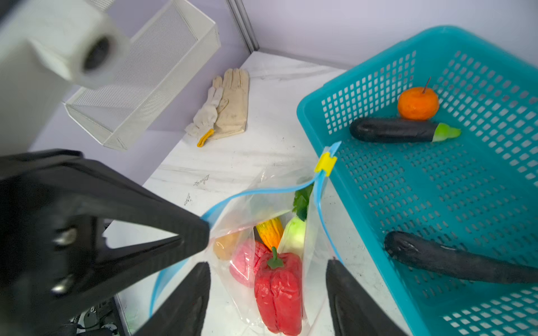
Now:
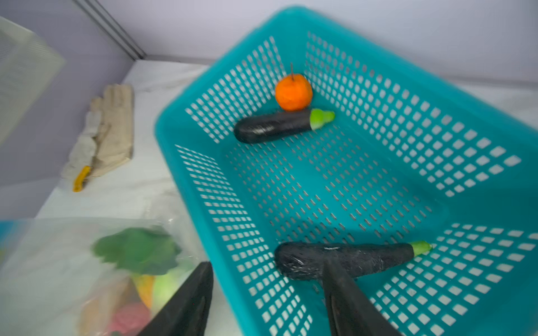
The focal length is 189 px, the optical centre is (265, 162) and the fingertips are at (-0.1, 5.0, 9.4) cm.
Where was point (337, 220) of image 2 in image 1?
[448, 228]
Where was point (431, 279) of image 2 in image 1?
out of view
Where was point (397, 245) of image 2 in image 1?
[523, 266]
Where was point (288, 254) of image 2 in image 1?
[404, 240]
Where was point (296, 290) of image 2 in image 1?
[401, 275]
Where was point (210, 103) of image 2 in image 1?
[340, 99]
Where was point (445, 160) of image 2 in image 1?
out of view
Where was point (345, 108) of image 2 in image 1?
[477, 128]
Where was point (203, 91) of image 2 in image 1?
[341, 88]
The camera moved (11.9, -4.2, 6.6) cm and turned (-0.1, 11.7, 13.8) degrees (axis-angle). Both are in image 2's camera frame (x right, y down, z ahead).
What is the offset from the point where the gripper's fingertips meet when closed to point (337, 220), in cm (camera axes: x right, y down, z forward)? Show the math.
Same point in image 1: (448, 228)
Lens distortion: small
Corrected for the turn = (448, 228) rotated by (0.1, -11.7, -13.8) degrees = (393, 183)
Disparity in x = 393 - 337 = 56 px
Pixels from centre = 393 - 265 = 128 px
Depth = (focal length · move right - pixels from centre · move ahead) / disparity = (189 · 11.9 - 128 · 6.6) / 56 = (2249.1 - 844.8) / 56 = 1404.3 / 56 = 25.1 cm
Right of the camera ≈ 9.4 cm
Down from the camera ≈ 7.2 cm
Offset = (right, down, depth) - fingertips = (9.4, 7.2, 25.1) - (-0.1, 5.0, 9.4) = (9.5, 2.2, 15.7) cm
Between the fingers? no
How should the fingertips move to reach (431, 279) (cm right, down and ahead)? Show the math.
Same point in image 1: out of view, so can't triangulate
Estimated depth ≈ 16.9 cm
Right of the camera ≈ 14.9 cm
Down from the camera ≈ 9.9 cm
Offset = (right, down, depth) - fingertips = (14.9, 9.9, 16.9) - (-0.1, 5.0, 9.4) = (15.0, 4.9, 7.5) cm
Between the fingers? no
